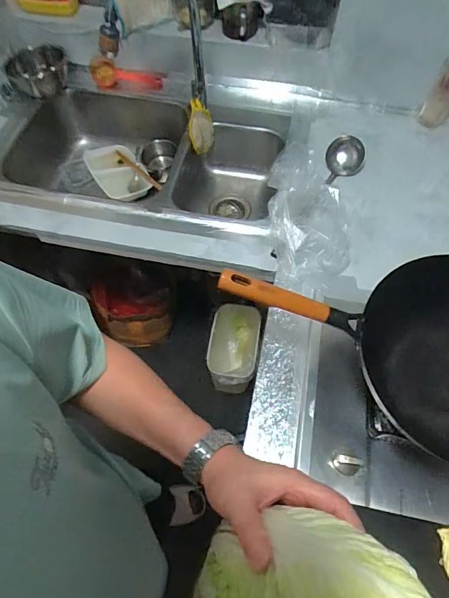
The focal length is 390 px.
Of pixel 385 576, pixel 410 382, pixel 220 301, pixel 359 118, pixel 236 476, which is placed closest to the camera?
pixel 385 576

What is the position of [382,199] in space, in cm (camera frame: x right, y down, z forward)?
(36.1, -22.7, 88.8)

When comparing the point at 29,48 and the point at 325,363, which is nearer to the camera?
the point at 325,363

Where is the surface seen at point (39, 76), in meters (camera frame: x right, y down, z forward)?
(-0.513, -0.620, 1.078)

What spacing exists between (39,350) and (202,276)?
1083mm

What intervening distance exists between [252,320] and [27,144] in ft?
2.978

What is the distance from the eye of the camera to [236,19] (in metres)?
0.976

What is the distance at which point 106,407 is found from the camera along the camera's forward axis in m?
0.420

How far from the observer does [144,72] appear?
43.64 inches

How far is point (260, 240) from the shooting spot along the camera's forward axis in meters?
0.838

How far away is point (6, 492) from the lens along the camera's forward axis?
0.238 metres

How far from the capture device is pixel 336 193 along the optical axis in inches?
30.60

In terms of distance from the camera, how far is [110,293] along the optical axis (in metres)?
1.494

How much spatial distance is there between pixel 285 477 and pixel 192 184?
3.215ft

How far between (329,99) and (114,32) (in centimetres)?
56.6

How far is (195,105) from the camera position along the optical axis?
0.964 metres

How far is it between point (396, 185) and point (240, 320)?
2.385ft

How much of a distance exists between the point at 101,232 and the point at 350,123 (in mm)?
718

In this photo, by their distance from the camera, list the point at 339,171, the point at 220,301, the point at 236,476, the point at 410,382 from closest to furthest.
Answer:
the point at 236,476, the point at 410,382, the point at 339,171, the point at 220,301

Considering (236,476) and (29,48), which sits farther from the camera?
(29,48)

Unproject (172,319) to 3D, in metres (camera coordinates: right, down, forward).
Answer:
(-0.200, 0.079, 1.488)

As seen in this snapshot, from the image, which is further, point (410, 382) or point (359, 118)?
point (359, 118)

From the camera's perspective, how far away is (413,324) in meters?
0.642
